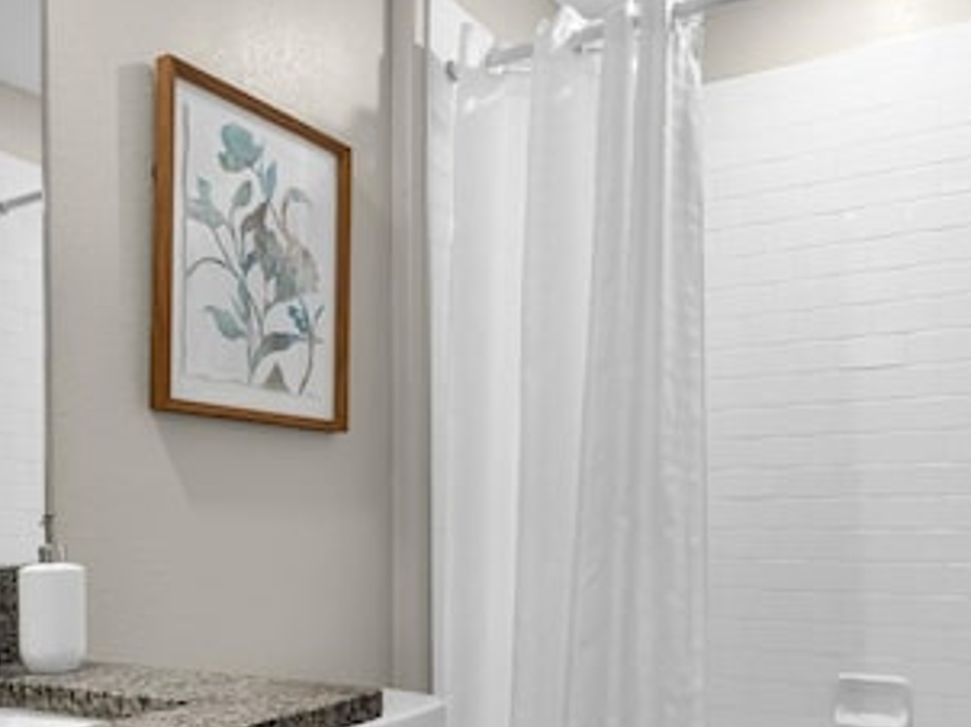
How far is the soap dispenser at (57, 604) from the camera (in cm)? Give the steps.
Endpoints: (50, 514), (50, 673)
True size ~ 19.8 cm
Apparent size = 673 - 514 = 159 px
Focal length ~ 1070 px
Depth = focal length * true size / apparent size = 1070 * 19.8 / 159 = 133.2 cm
